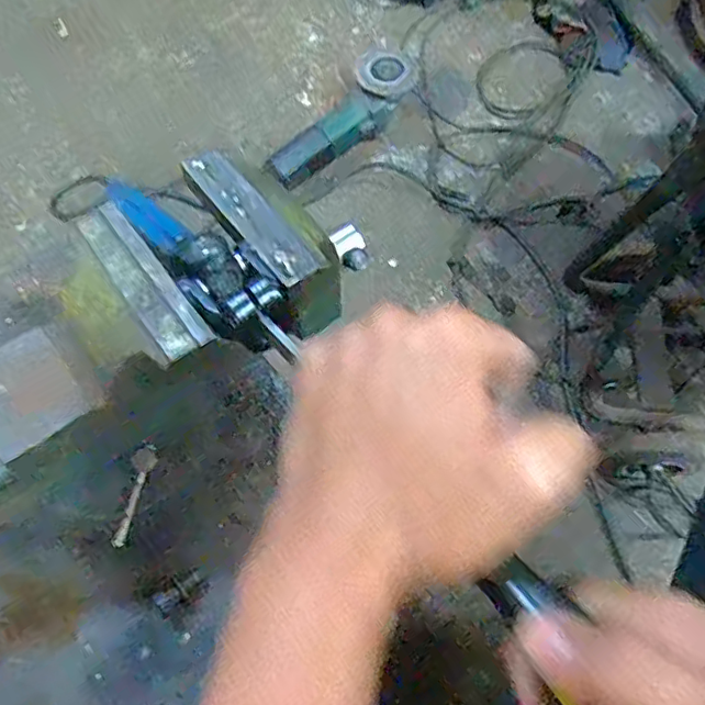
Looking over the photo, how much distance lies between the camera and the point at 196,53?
1.069 m

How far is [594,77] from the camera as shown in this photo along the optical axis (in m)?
1.032

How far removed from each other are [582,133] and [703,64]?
0.718 ft

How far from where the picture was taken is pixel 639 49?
40.36 inches

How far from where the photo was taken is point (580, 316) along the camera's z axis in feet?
2.809

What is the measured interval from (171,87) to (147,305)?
34.54 inches

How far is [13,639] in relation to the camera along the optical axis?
0.366m

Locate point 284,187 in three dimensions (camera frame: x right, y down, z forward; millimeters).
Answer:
(-99, -242, 895)

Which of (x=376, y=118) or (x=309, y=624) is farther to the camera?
(x=376, y=118)

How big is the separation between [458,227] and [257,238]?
2.175 feet

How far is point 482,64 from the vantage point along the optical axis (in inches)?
42.03

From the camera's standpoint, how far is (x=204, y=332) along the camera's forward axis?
298 millimetres

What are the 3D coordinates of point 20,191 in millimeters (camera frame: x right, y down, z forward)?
(-514, -249, 946)

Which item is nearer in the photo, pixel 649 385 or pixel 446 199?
pixel 649 385

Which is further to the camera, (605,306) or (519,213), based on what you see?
(519,213)

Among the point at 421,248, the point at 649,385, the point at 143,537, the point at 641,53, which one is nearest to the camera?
the point at 143,537

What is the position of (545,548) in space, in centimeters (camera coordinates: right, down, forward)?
(24.7, 25.1, 78.4)

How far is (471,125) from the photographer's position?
3.290 ft

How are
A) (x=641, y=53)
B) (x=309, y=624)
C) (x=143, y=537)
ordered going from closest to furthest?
(x=309, y=624) < (x=143, y=537) < (x=641, y=53)

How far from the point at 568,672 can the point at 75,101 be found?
1.132 meters

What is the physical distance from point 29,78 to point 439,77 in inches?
27.49

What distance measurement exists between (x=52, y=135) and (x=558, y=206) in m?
0.814

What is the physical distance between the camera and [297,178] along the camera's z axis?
905mm
